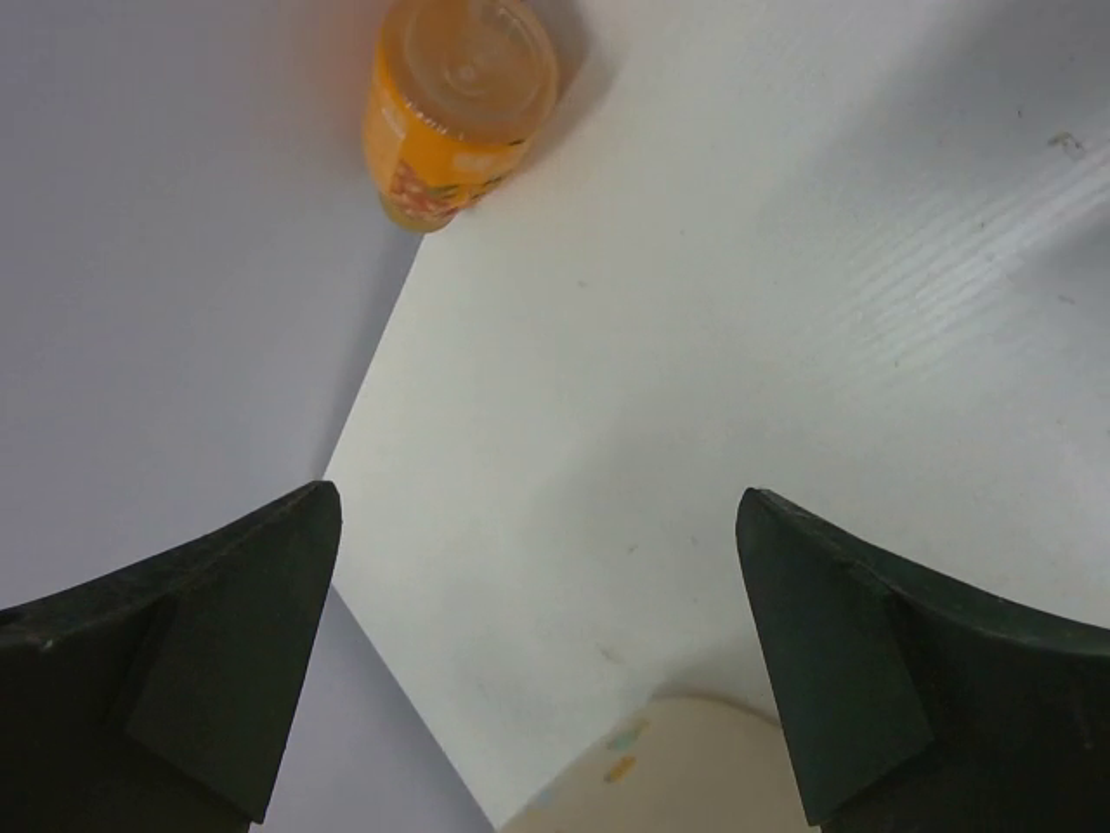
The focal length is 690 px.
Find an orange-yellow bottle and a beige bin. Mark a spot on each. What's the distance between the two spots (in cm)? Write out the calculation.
Orange-yellow bottle: at (463, 85), depth: about 22.7 cm
Beige bin: at (691, 764), depth: about 30.6 cm
Difference in the image plane: about 28.3 cm
Depth difference = 30.6 - 22.7 = 7.9 cm
Total distance = sqrt(difference in the image plane^2 + depth difference^2) = sqrt(28.3^2 + 7.9^2) = 29.4 cm
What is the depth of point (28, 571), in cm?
45.9
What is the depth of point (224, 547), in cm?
10.2
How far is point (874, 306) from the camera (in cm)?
21.2
